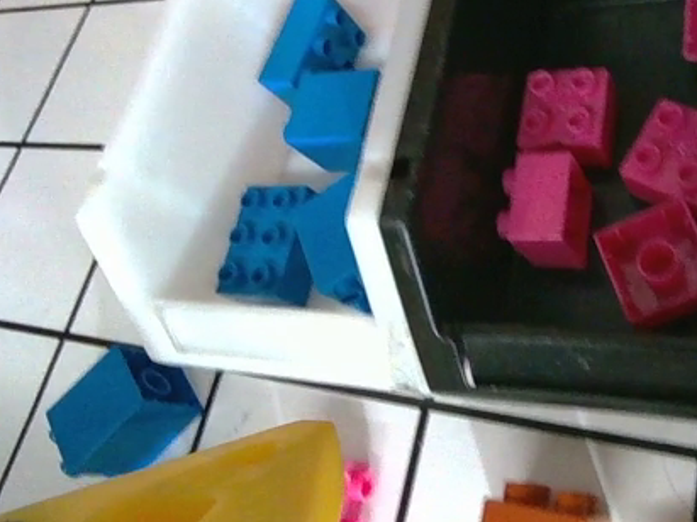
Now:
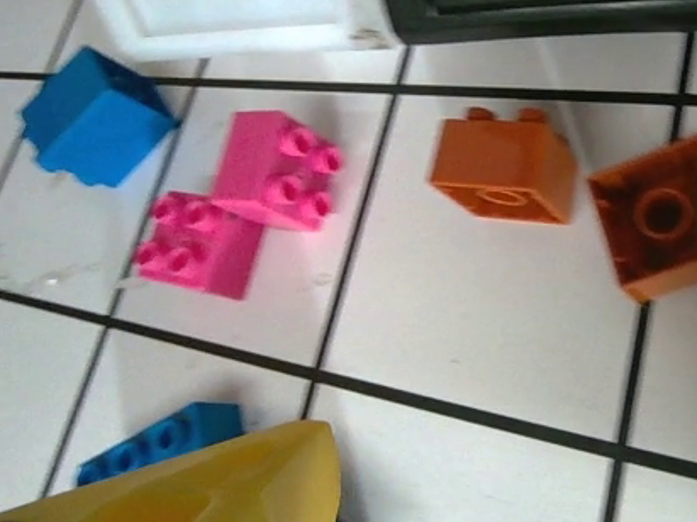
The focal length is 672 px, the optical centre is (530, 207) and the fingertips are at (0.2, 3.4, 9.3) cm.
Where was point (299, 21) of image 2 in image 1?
[336, 364]
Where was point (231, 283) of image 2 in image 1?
out of view
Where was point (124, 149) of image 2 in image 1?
[152, 445]
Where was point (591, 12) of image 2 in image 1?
[622, 404]
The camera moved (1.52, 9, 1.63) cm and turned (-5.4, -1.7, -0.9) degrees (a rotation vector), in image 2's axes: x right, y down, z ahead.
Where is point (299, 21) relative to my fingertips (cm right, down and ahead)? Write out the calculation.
Same point in image 1: (336, 364)
Lens distortion: small
Without the rotation = (336, 364) rotated by (5.4, 1.7, 0.9) degrees = (359, 295)
Disparity in y = 295 − 21 = 274 px
Pixels from centre = 295 − 207 = 88 px
Depth = (focal length × move down − pixels from centre × move ahead) / disparity = (672 × 9 − 88 × 1.63) / 274 = (6048 − 143.44) / 274 = 5904.56 / 274 = 21.5 cm
Right of the camera = (x − centre x) × depth / focal length = (299 − 530) × 21.5 / 672 = -7.4 cm
Down from the camera = (y − centre y) × depth / focal length = (21 − 207) × 21.5 / 672 = -6.0 cm
Offset = (right, down, depth) − fingertips = (-7.4, -6.0, 21.5) − (0.2, 3.4, 9.3) = (-7.6, -9.4, 12.2) cm
Would closing now pinch that exact spot? no
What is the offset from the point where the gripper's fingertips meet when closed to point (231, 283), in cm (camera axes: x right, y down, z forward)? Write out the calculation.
Same point in image 1: out of view, so can't triangulate
Depth by eye ≈ 22.5 cm
Right of the camera = (x − centre x) × depth / focal length = (231 − 530) × 22.5 / 672 = -10.0 cm
Down from the camera = (y − centre y) × depth / focal length = (283 − 207) × 22.5 / 672 = 2.5 cm
Offset = (right, down, depth) − fingertips = (-10.0, 2.5, 22.5) − (0.2, 3.4, 9.3) = (-10.2, -0.9, 13.2) cm
Would closing now pinch that exact spot? no
